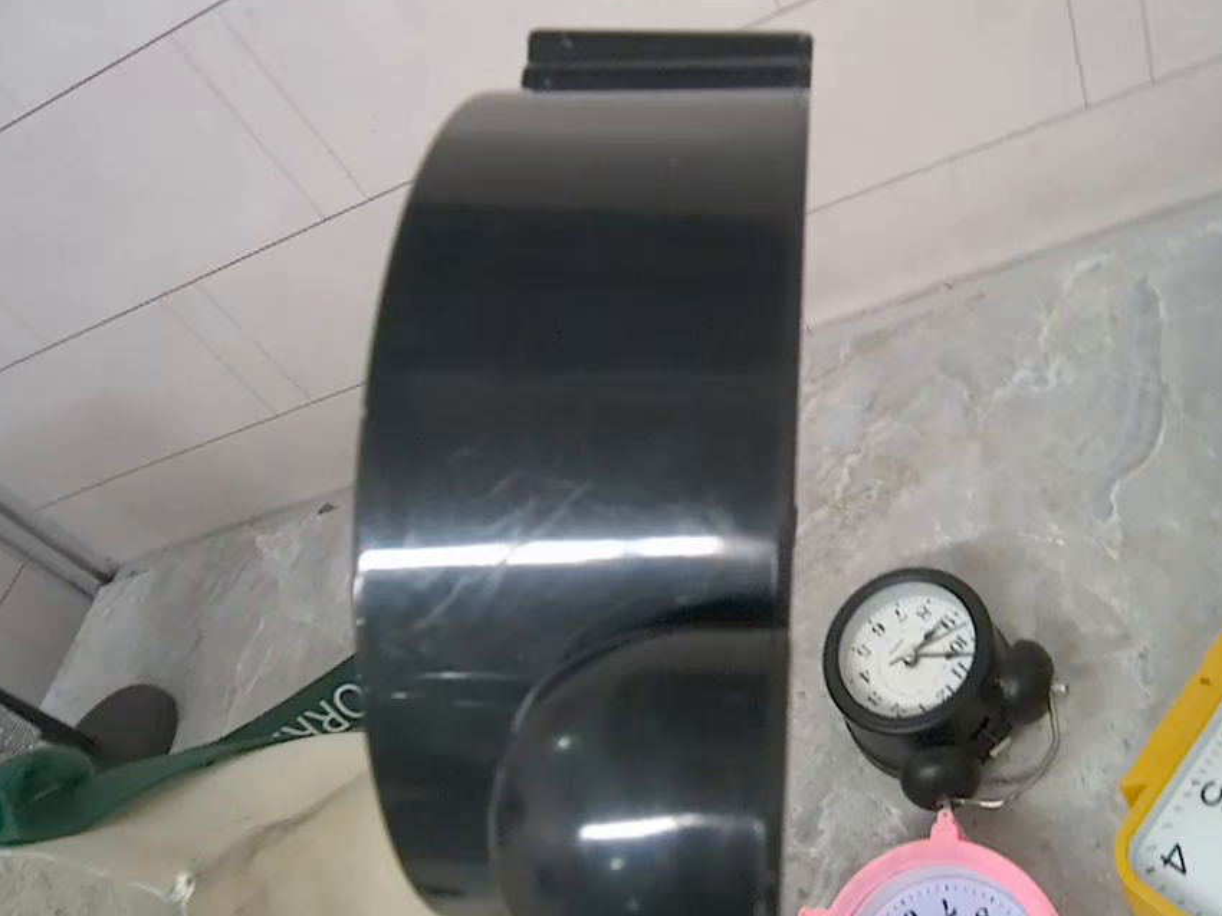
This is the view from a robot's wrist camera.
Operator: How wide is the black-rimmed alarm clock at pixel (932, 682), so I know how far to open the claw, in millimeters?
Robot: That'd be about 94 millimeters.
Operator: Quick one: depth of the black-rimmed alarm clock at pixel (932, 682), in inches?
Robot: I'd say 17.6 inches.
